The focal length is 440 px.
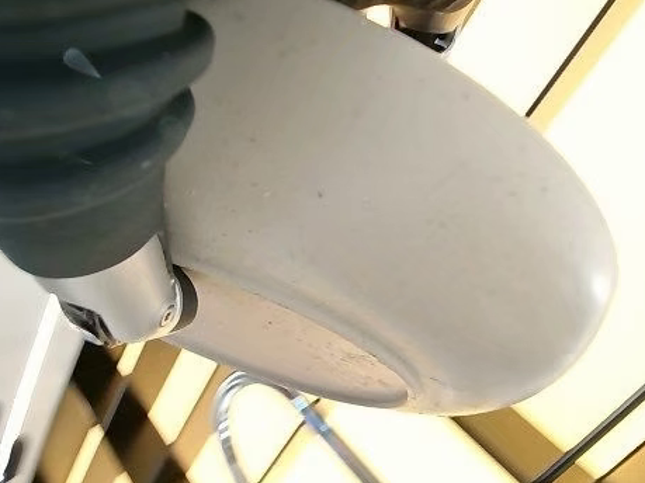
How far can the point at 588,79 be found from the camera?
20.12 inches

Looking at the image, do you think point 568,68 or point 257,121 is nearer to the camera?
point 257,121

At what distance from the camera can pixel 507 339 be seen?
0.094 meters

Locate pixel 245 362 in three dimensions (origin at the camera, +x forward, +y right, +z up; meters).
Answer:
(0.204, -0.036, -0.057)

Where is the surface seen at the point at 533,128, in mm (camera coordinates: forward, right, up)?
(84, 37, 20)

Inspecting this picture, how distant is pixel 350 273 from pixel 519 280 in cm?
3.2

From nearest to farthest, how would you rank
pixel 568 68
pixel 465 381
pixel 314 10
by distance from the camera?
pixel 314 10 → pixel 465 381 → pixel 568 68

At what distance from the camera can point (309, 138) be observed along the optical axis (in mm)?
80

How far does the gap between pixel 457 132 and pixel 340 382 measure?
0.154 metres

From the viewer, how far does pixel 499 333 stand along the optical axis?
93 millimetres

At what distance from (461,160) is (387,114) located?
0.015 m

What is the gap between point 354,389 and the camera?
207mm

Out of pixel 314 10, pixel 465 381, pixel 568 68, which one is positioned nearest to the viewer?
pixel 314 10

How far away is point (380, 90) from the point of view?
0.246 feet

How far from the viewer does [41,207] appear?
5.7cm

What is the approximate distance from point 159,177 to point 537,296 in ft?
0.244

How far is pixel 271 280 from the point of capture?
83 millimetres

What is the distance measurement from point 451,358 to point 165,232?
63mm

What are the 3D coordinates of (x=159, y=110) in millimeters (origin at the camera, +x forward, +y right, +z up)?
(61, -23, 19)

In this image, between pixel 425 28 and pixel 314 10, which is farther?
pixel 425 28

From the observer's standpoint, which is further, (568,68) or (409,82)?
(568,68)

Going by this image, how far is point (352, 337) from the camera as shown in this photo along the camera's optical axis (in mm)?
95
